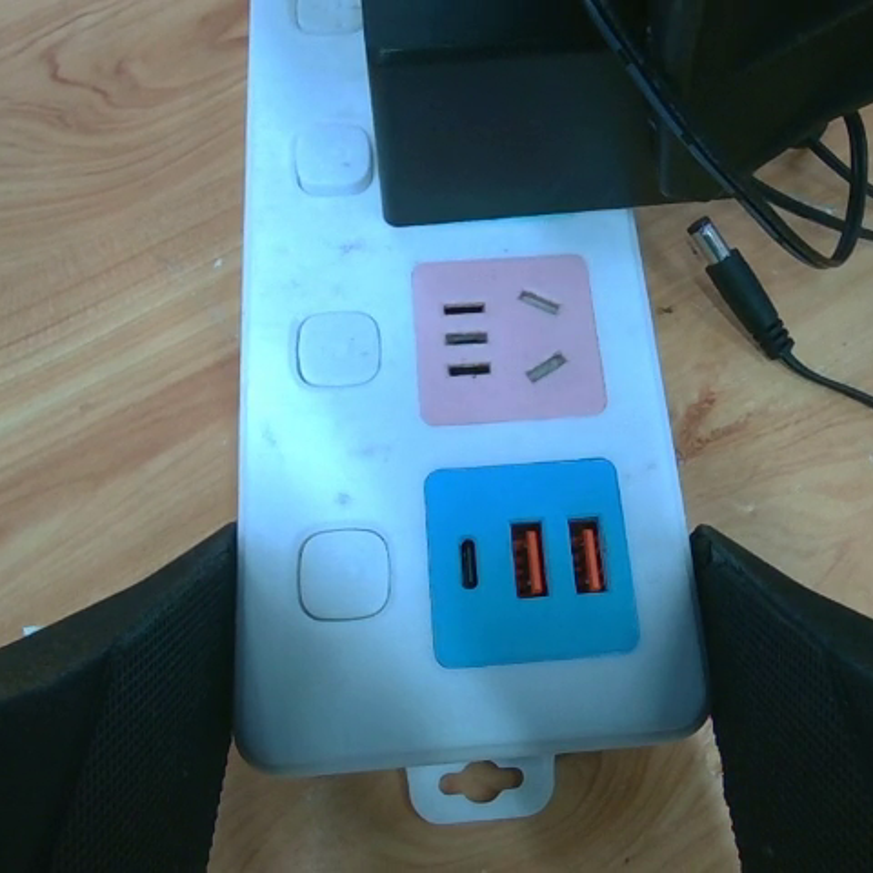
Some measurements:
If a loop walks image rows from top to bottom, which of the pink outlet or the white power strip does it hit first?
1. the pink outlet
2. the white power strip
1
Going from the bottom of the image toward the top, which do you get to later: the pink outlet or the blue USB block at (522, 519)?
1. the blue USB block
2. the pink outlet
2
